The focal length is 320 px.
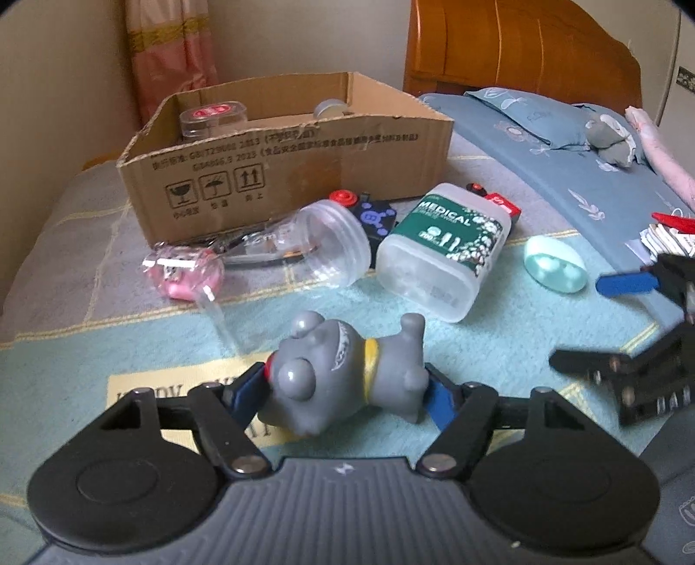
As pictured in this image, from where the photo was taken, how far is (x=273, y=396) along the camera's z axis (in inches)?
4.58

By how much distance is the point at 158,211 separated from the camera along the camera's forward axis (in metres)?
0.188

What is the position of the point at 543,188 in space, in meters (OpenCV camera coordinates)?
(0.409, -0.208, 0.548)

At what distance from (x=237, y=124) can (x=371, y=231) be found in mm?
203

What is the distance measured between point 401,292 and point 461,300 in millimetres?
40

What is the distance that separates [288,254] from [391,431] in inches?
4.93

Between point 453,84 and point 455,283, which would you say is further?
point 453,84

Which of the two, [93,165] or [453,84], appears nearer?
[93,165]

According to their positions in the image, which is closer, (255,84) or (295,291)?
(295,291)

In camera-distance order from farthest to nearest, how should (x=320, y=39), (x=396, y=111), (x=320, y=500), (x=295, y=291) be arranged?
(x=320, y=39) > (x=396, y=111) > (x=295, y=291) > (x=320, y=500)

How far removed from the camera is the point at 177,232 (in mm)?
205

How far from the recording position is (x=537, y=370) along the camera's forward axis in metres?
0.160

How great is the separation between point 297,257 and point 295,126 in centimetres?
8.6

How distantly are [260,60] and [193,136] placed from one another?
858 millimetres

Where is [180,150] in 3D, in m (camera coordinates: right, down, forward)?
(-0.099, -0.085, 0.165)

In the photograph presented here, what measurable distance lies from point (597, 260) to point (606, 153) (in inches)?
33.73

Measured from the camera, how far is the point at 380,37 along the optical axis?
874mm

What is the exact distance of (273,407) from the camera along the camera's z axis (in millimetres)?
117

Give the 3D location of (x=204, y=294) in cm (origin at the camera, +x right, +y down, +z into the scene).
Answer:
(-8.0, 0.2, 17.5)

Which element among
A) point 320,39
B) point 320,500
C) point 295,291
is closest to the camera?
point 320,500

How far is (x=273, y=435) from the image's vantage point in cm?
13.4

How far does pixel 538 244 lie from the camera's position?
0.207 m

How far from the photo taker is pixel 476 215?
18.5cm
